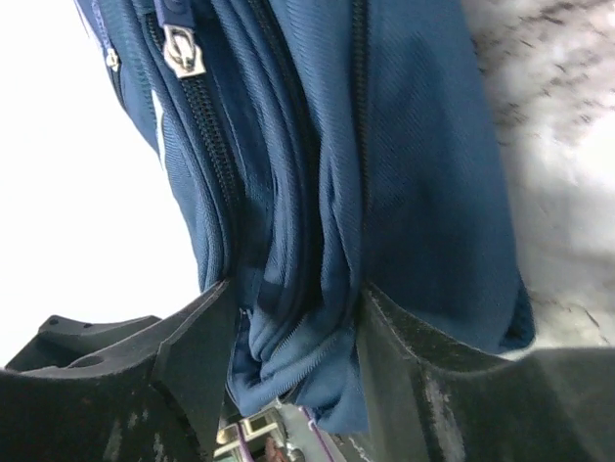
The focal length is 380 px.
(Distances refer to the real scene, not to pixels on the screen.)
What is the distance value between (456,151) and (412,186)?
0.016m

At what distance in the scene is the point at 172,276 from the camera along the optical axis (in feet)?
2.365

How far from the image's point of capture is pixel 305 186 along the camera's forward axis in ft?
0.384

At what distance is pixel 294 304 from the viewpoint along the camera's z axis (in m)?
0.134

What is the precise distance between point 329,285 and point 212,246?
4.1 cm

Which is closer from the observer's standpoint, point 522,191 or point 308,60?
point 308,60

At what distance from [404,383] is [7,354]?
0.798 metres

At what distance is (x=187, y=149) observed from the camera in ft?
0.382

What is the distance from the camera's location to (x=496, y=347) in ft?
0.438

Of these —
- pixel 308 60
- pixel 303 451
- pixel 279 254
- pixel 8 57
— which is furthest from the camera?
pixel 303 451

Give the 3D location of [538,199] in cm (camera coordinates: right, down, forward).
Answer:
(7.8, -1.1, 12.8)

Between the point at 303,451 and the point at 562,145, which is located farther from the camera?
the point at 303,451

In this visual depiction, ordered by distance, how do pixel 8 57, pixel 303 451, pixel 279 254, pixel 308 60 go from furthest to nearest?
1. pixel 303 451
2. pixel 8 57
3. pixel 279 254
4. pixel 308 60

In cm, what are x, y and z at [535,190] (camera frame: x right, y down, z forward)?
(7.7, -1.4, 12.9)

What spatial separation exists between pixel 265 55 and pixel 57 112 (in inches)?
25.25

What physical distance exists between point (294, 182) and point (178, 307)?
689 mm

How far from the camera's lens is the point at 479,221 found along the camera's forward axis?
11.7 centimetres

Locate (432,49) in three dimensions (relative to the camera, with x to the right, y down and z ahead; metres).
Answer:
(0.033, -0.048, 0.102)

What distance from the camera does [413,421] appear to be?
0.064 meters

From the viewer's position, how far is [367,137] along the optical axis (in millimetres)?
109

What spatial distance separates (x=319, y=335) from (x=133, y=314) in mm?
670

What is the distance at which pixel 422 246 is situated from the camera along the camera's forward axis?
0.416ft
